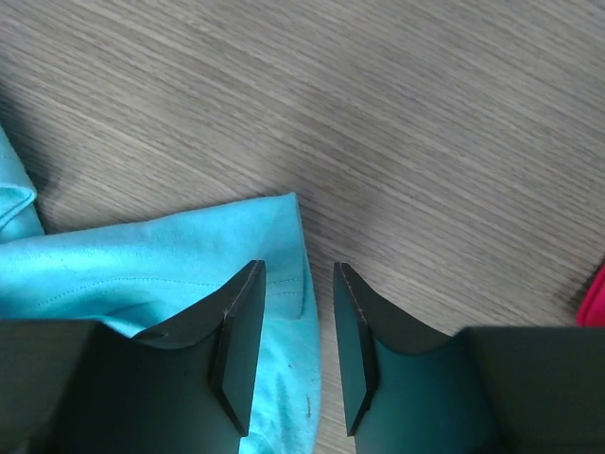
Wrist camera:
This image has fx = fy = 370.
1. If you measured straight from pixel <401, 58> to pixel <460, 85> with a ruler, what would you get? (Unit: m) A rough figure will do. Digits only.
0.03
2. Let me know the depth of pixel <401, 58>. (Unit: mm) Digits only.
155
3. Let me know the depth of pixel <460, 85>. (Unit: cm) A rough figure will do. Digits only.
16
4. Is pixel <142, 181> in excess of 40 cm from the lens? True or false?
False.
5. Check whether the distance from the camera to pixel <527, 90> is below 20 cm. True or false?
True.
